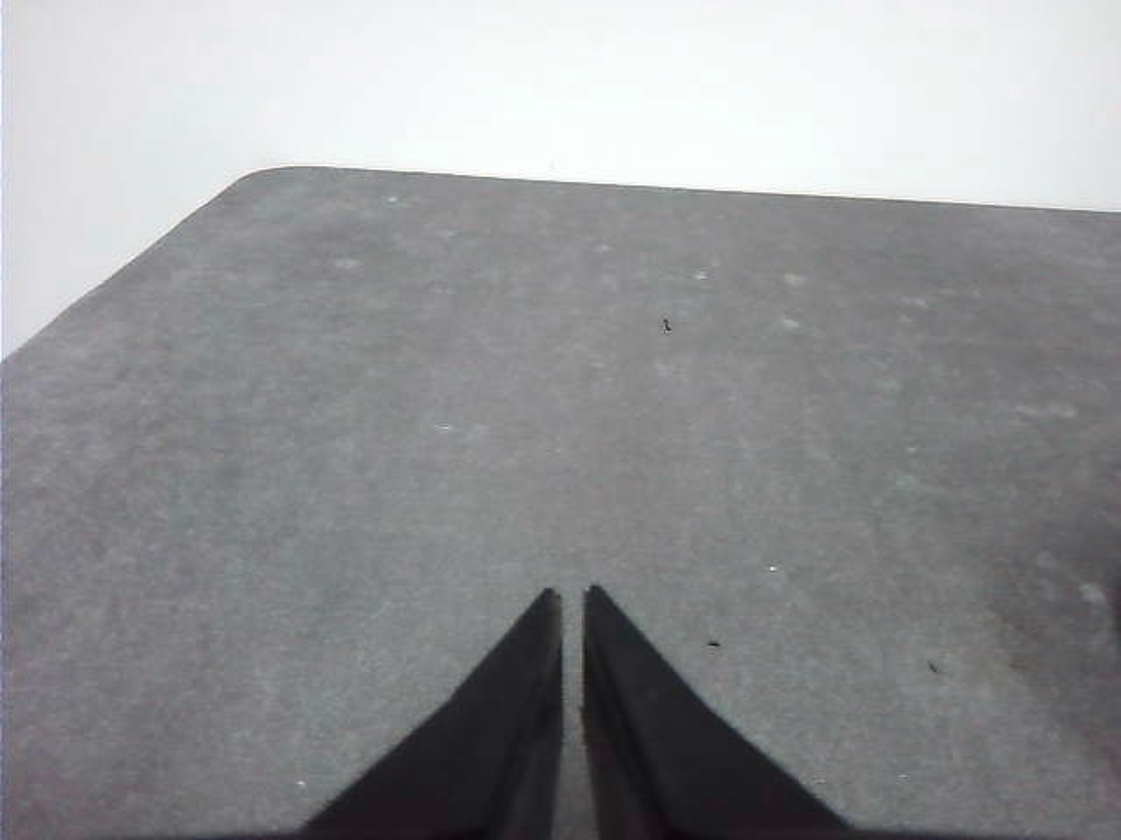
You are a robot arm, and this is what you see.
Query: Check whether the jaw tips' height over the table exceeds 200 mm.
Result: no
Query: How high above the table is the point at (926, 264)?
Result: 0 mm
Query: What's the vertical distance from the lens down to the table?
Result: 210 mm
